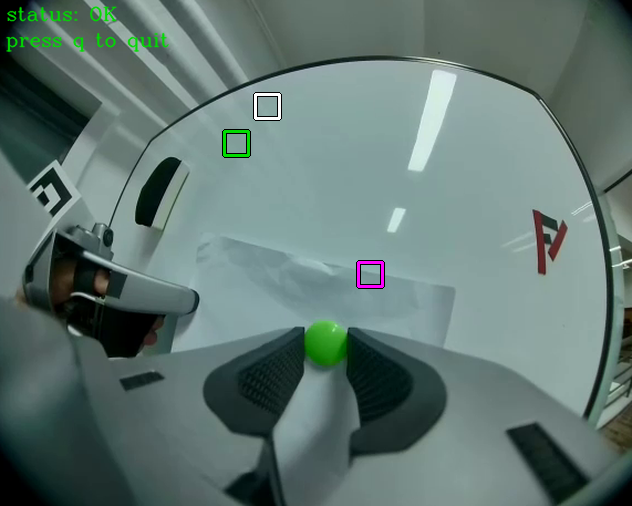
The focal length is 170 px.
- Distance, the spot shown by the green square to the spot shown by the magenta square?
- I get 9.4 inches.
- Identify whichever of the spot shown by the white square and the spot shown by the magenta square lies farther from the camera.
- The spot shown by the white square is farther.
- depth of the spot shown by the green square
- Approximately 7.7 inches.
